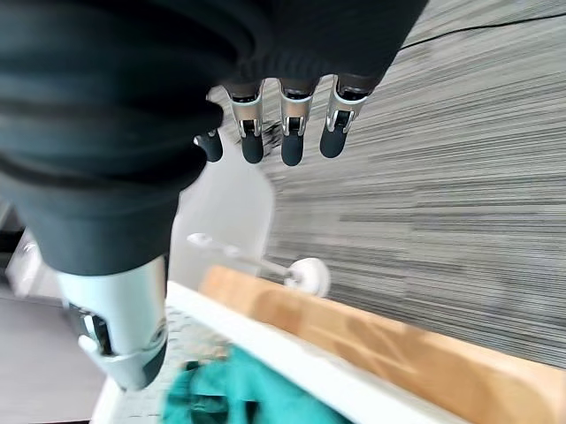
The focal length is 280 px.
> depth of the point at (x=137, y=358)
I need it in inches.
2.7 in
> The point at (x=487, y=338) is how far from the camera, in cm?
52.3 cm
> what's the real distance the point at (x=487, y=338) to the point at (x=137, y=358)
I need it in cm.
65.8 cm
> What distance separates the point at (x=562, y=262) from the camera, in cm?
48.3 cm
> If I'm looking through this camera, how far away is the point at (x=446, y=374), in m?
0.189 m
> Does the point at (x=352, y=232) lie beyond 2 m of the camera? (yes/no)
no
